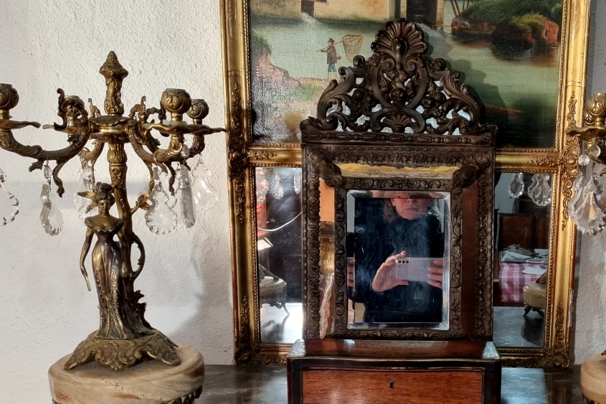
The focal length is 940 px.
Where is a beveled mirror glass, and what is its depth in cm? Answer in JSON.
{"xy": [398, 259], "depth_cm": 123.9}
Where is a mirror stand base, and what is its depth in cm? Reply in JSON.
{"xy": [394, 377], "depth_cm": 113.6}
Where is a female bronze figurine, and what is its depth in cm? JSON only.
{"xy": [116, 293], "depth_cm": 110.8}
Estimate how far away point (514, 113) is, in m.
1.283
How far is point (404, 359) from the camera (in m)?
1.135
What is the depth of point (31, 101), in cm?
128.9
